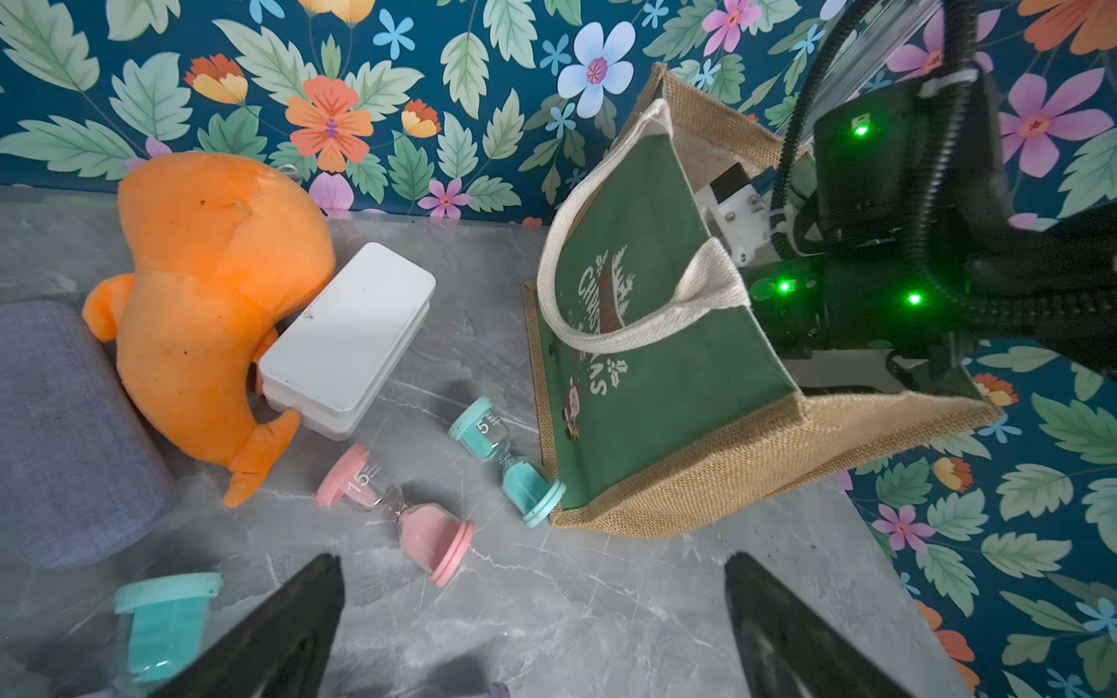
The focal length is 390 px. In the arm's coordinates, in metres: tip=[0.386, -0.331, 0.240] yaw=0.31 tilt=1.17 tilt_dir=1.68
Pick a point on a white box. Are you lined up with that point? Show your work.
White box: pixel (327, 364)
Where the gripper would land if lowered vertically: (401, 634)
Offset right in the picture: about -0.087 m
Offset up in the picture: about 0.139 m
Picture right, in the arm's axes = (cos(yaw), sin(yaw)) = (cos(0.31), sin(0.31)) = (0.952, 0.305)
Picture up, in the arm's axes = (-sin(yaw), cos(yaw)) = (-0.305, 0.952)
Move = offset right * picture right + offset up * picture up = -0.087 * (0.952, 0.305) + 0.139 * (-0.305, 0.952) = (-0.125, 0.106) m
New position = tip + move = (0.386, -0.331) + (-0.125, 0.106) = (0.261, -0.225) m
Length of the move = sqrt((-0.125)^2 + 0.106^2) = 0.164 m
Lined up (within 0.02 m)? 0.164 >= 0.02, so no
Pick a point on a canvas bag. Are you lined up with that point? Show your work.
Canvas bag: pixel (680, 425)
Where the gripper would land if lowered vertically: (401, 634)
Offset right in the picture: about 0.115 m
Offset up in the picture: about 0.086 m
Picture right, in the arm's axes = (cos(yaw), sin(yaw)) = (cos(0.31), sin(0.31)) = (0.952, 0.305)
Picture up, in the arm's axes = (-sin(yaw), cos(yaw)) = (-0.305, 0.952)
Move = offset right * picture right + offset up * picture up = 0.115 * (0.952, 0.305) + 0.086 * (-0.305, 0.952) = (0.083, 0.117) m
New position = tip + move = (0.386, -0.331) + (0.083, 0.117) = (0.469, -0.214) m
Length of the move = sqrt(0.083^2 + 0.117^2) = 0.143 m
Lined up (within 0.02 m)? 0.143 >= 0.02, so no
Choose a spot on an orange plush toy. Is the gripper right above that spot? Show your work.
Orange plush toy: pixel (227, 234)
Where the gripper would land if lowered vertically: (401, 634)
Offset right in the picture: about -0.160 m
Offset up in the picture: about 0.189 m
Picture right, in the arm's axes = (cos(yaw), sin(yaw)) = (cos(0.31), sin(0.31)) = (0.952, 0.305)
Picture up, in the arm's axes = (-sin(yaw), cos(yaw)) = (-0.305, 0.952)
Move = offset right * picture right + offset up * picture up = -0.160 * (0.952, 0.305) + 0.189 * (-0.305, 0.952) = (-0.210, 0.131) m
New position = tip + move = (0.386, -0.331) + (-0.210, 0.131) = (0.176, -0.200) m
Length of the move = sqrt((-0.210)^2 + 0.131^2) = 0.248 m
Lined up (within 0.02 m)? 0.248 >= 0.02, so no
